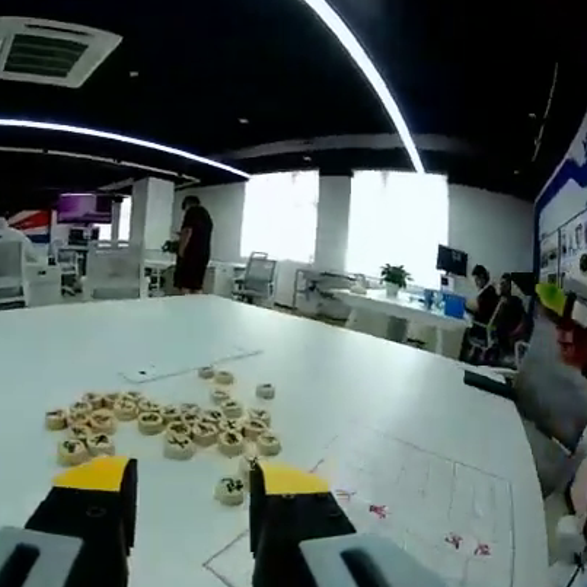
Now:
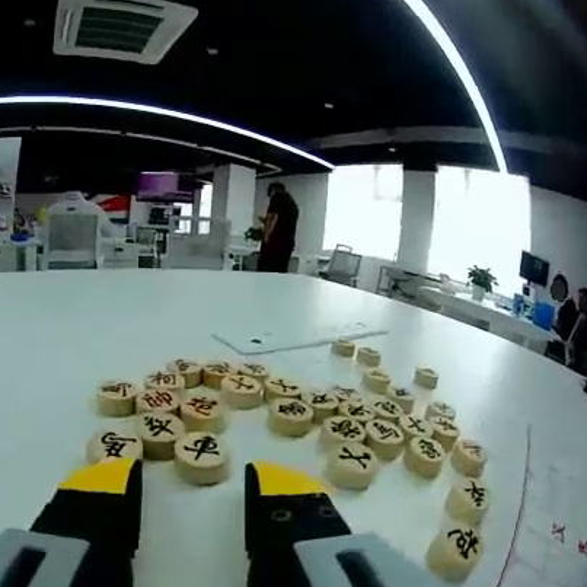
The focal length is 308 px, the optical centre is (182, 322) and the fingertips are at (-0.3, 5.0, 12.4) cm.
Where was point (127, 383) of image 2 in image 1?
[60, 409]
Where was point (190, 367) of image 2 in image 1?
[95, 397]
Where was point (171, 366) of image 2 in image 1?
[83, 397]
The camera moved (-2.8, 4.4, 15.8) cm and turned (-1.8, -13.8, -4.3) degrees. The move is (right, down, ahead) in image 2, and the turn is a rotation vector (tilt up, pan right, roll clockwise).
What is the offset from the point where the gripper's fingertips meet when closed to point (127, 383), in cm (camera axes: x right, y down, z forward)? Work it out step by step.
Match in image 1: (60, 409)
Lens distortion: too large to triangulate
Depth by eye ≈ 19.4 cm
Right of the camera = (x - centre x) · depth / focal length = (127 - 182) · 19.4 / 308 = -3.5 cm
Down from the camera = (y - centre y) · depth / focal length = (383 - 322) · 19.4 / 308 = 3.8 cm
Offset = (right, down, depth) - fingertips = (-3.5, 3.8, 19.4) - (-0.3, 5.0, 12.4) = (-3.2, -1.2, 7.0) cm
Between the fingers? no
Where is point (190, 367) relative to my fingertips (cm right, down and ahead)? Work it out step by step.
Match in image 1: (95, 397)
Lens distortion: too large to triangulate
Depth by eye ≈ 22.6 cm
Right of the camera = (x - centre x) · depth / focal length = (190 - 182) · 22.6 / 308 = 0.6 cm
Down from the camera = (y - centre y) · depth / focal length = (367 - 322) · 22.6 / 308 = 3.3 cm
Offset = (right, down, depth) - fingertips = (0.6, 3.3, 22.6) - (-0.3, 5.0, 12.4) = (0.9, -1.7, 10.2) cm
Between the fingers? no
